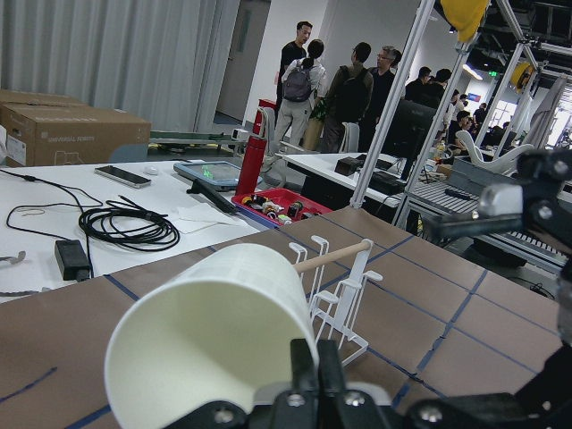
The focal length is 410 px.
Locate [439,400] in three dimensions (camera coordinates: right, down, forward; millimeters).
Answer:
(40, 49, 109)

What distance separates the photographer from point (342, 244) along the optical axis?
43.47 inches

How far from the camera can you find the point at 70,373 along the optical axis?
1.616 feet

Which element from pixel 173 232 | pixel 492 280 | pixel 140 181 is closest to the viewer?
pixel 173 232

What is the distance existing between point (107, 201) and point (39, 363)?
27.17 inches

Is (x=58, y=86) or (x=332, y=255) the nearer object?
(x=332, y=255)

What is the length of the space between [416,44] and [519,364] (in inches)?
35.83

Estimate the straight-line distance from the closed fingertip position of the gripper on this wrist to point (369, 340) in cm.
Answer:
60.5

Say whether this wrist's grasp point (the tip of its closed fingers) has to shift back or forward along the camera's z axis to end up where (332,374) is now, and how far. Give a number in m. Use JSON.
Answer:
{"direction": "back", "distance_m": 0.030}

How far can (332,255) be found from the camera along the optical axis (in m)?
0.586

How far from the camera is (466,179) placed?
2304 mm

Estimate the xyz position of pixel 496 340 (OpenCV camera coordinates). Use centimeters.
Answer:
(42.9, 25.7, 85.3)

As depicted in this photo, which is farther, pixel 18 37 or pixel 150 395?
pixel 18 37

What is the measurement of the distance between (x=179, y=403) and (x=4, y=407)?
1.207 feet

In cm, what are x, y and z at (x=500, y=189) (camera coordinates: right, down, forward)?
(9.0, -1.2, 17.7)

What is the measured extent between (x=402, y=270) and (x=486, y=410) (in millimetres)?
917

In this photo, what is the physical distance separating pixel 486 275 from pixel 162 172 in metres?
1.102

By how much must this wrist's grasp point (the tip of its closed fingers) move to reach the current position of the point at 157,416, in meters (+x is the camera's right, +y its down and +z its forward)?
(-0.067, 0.026, 0.013)

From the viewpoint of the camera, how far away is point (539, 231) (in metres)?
0.175

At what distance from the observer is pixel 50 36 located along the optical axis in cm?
316.0

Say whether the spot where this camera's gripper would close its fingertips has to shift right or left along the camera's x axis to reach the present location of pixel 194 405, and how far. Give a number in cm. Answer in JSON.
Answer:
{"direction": "left", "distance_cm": 5.5}

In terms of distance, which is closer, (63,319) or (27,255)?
(63,319)

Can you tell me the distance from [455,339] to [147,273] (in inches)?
23.59

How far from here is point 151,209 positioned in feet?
3.792

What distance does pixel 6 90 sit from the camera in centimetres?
299.1

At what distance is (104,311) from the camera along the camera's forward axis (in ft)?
1.996

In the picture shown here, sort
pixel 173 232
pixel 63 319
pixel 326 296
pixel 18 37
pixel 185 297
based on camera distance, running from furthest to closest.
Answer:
pixel 18 37
pixel 173 232
pixel 63 319
pixel 326 296
pixel 185 297
